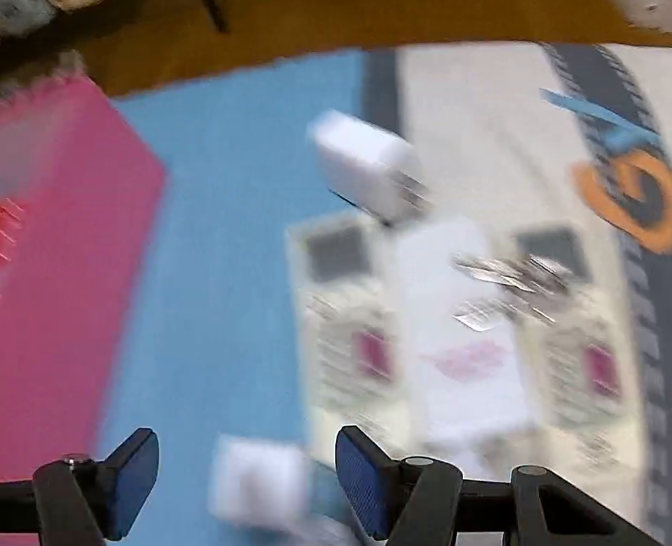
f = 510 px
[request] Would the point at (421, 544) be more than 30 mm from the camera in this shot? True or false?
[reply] True.
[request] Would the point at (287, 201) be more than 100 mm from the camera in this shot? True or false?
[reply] True.
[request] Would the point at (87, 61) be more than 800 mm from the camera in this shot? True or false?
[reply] True.
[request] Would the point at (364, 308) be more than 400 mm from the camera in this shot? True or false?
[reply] False.
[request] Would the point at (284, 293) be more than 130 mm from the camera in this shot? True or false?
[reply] True.
